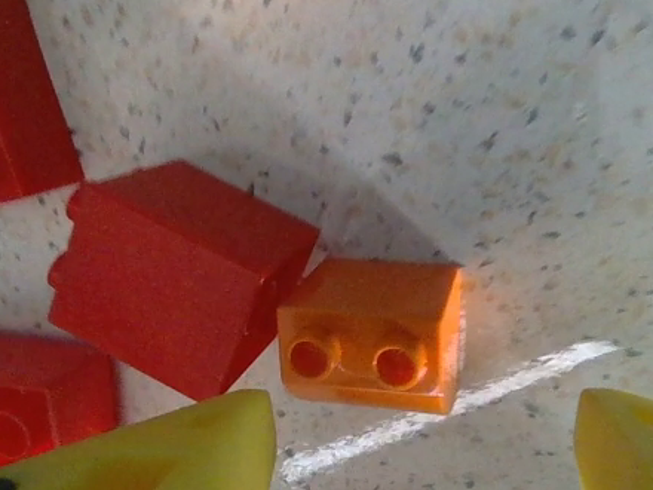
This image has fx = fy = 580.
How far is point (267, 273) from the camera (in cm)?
10.8
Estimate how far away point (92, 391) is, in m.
0.14
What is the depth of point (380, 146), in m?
0.13
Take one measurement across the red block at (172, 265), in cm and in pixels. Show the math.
Actual size ≈ 4.3 cm
Opposite edges: (124, 361), (217, 179)
Size in the image = √((217 - 124)² + (361 - 179)²) = 204 px
